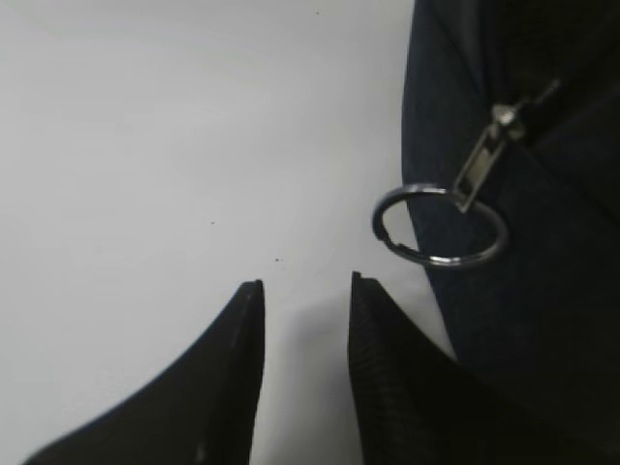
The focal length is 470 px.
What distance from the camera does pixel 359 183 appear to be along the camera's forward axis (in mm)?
193

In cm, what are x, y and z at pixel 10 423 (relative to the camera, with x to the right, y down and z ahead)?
(-9.3, 6.4, 14.6)

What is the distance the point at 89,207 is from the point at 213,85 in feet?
0.262

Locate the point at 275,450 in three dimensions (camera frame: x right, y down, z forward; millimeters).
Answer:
(-11, 69, 140)

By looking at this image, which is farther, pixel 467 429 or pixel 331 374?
pixel 331 374

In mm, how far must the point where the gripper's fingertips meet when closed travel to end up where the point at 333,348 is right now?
41

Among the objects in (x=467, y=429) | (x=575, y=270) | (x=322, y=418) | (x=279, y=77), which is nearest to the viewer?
(x=467, y=429)

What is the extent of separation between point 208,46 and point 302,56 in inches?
1.89

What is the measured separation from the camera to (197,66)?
0.233m

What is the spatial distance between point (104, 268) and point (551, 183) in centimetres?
15.1

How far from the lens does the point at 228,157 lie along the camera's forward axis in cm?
20.3

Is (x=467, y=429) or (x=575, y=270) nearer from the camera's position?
(x=467, y=429)

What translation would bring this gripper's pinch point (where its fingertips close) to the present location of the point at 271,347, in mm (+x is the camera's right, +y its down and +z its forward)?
(-12, 18, 36)

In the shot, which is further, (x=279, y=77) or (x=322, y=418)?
(x=279, y=77)

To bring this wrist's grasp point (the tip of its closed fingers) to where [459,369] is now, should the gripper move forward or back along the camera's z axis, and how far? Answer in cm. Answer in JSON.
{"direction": "back", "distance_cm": 4.2}

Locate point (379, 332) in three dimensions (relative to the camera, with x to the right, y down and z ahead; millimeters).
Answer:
(13, 22, 91)

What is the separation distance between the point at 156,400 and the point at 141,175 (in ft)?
0.473

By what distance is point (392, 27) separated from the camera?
0.802 feet

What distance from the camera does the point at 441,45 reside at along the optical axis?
104 mm

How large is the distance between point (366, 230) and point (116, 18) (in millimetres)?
179

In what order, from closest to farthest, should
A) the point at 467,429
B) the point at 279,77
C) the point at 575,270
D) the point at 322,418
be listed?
1. the point at 467,429
2. the point at 575,270
3. the point at 322,418
4. the point at 279,77

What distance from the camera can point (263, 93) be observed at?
22.2 centimetres

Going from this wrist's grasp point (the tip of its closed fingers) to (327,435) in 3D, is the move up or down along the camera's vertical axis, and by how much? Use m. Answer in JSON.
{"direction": "down", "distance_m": 0.040}

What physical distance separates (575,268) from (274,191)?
0.122 m

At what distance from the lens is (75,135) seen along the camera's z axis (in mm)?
210

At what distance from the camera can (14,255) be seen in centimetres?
17.8

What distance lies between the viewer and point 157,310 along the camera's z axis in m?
0.167
